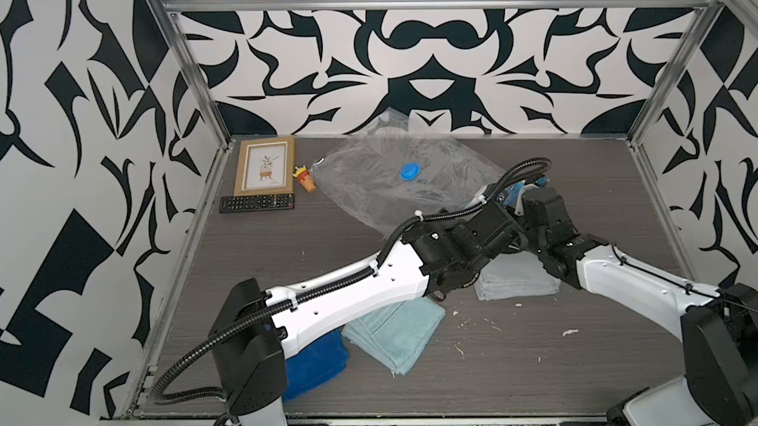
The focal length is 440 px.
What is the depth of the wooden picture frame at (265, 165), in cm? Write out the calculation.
Actual size ~ 15.3 cm
Endpoints: (236, 165), (294, 165)
Size in the image = 294 - 236 = 58 px
Depth = focal length * actual size / size in the image = 440 * 15.3 / 58 = 116.1 cm
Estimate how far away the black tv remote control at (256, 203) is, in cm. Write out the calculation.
Actual size ~ 18.2 cm
Endpoints: (217, 205), (295, 201)
Size in the image = sqrt((295 - 217)**2 + (205 - 201)**2) = 78 px
Depth = focal length * actual size / size in the image = 440 * 18.2 / 78 = 102.7 cm
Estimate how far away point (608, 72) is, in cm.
110.9
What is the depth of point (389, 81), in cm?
112.8
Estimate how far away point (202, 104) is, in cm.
114.8
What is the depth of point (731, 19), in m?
0.867
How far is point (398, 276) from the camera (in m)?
0.501
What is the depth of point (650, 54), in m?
1.065
